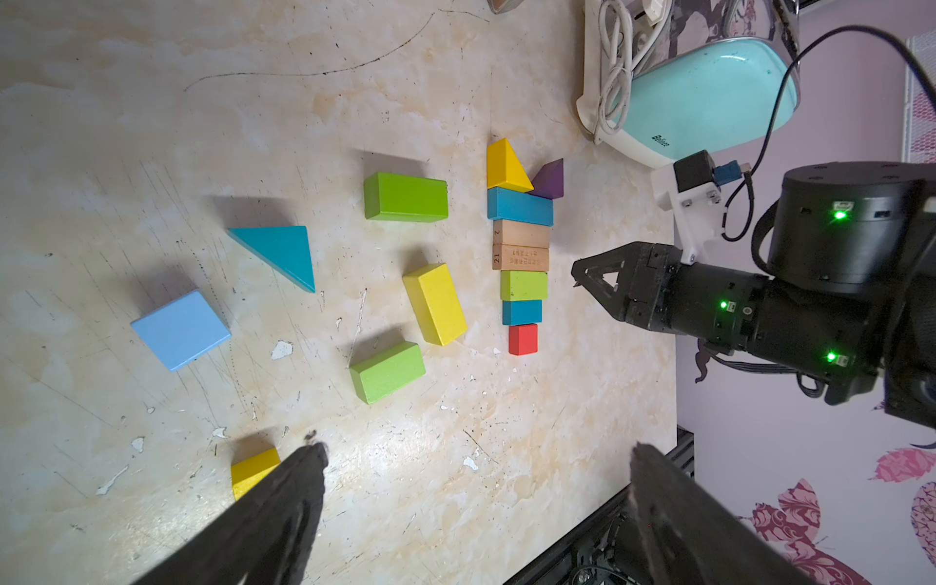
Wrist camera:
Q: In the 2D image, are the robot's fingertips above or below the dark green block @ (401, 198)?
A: Below
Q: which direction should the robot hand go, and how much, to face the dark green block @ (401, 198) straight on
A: Left 5.3 centimetres / up 2.8 centimetres
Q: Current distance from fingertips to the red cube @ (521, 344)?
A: Approximately 26.0 centimetres
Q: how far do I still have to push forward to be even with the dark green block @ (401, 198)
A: Approximately 18.6 centimetres
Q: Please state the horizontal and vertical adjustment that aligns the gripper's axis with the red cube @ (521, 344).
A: Right 5.5 centimetres / down 12.7 centimetres
